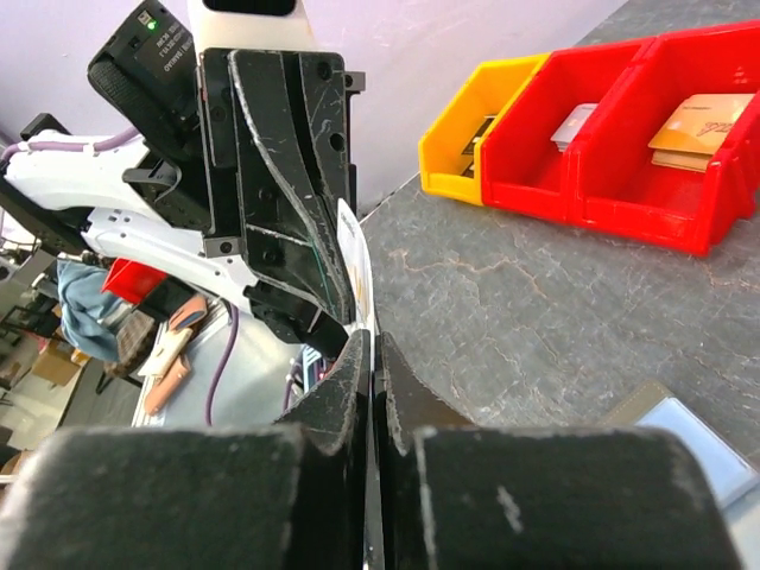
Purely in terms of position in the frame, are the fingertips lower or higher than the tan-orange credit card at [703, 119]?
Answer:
Lower.
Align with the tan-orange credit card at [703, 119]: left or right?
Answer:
Right.
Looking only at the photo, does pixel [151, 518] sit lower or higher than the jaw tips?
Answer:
Lower.
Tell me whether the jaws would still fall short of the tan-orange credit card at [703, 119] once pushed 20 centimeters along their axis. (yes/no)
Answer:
Yes.
